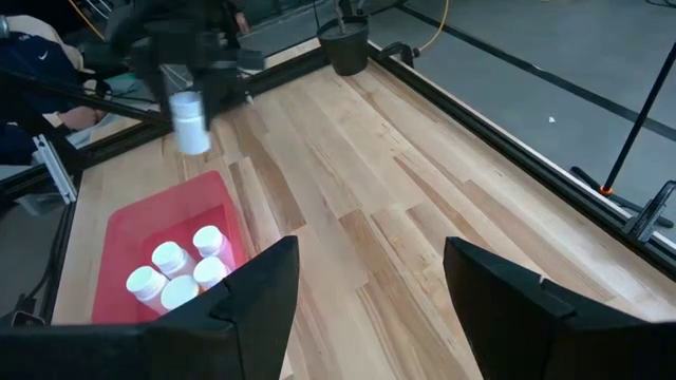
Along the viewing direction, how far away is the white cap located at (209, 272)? I'd say 412mm.
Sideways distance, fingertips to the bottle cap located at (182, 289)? Approximately 204mm left.
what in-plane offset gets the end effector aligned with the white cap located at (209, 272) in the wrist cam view Move 173mm left and 183mm down.
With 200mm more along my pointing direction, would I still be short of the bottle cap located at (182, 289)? yes
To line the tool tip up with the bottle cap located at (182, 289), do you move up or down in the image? Shift down, then it points at the bottle cap located at (182, 289).
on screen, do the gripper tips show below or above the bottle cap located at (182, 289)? The gripper tips appear above the bottle cap located at (182, 289) in the image.
